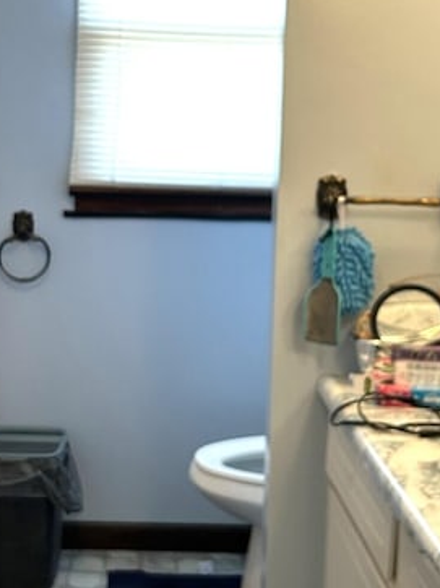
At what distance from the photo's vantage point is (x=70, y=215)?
319 cm

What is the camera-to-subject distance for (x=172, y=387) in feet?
10.8

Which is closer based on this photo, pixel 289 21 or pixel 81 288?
pixel 289 21

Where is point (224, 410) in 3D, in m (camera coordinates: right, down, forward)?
(0.01, 0.35, 3.32)

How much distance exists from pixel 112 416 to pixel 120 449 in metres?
0.10

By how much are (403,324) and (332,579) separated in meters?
0.53

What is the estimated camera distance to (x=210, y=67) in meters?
3.11

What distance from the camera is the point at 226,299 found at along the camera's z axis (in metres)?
3.26

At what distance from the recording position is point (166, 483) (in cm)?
334

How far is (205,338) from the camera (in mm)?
3281

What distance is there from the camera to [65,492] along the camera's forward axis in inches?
120

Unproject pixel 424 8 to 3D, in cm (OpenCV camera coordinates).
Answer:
(41, -57, 212)

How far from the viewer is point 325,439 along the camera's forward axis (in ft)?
7.51

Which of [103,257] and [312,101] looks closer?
[312,101]

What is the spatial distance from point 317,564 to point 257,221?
46.2 inches

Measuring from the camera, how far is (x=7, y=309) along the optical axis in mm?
3218

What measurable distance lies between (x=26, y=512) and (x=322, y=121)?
4.81ft

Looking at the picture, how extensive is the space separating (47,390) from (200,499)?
0.58 meters

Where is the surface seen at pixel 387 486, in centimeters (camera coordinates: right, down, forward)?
(25, 29, 166)

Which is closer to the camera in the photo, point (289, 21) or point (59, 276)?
point (289, 21)

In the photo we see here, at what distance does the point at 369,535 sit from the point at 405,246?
0.62 m
